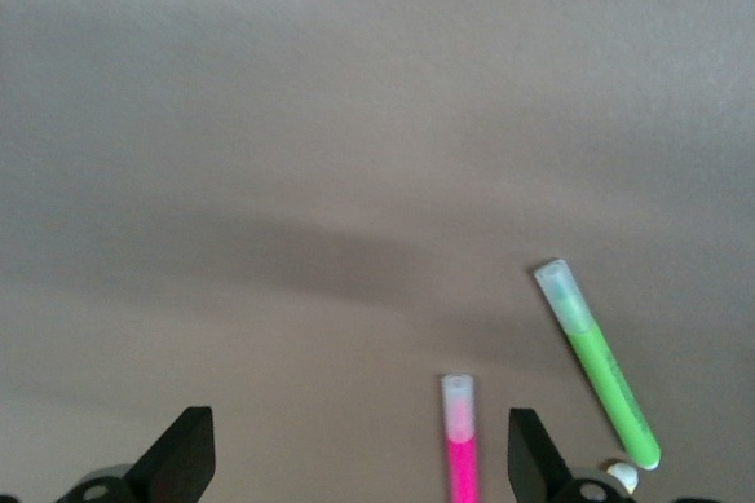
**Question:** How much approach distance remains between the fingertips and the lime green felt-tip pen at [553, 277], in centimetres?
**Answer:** The lime green felt-tip pen at [553, 277]: 8.2 centimetres.

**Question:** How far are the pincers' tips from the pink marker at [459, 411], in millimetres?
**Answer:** The gap is 126 millimetres.

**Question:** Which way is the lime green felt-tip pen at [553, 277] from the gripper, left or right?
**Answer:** right

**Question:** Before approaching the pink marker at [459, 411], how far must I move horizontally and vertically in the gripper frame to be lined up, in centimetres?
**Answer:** It's 4.7 centimetres to the right and 3.8 centimetres down in the gripper's frame.

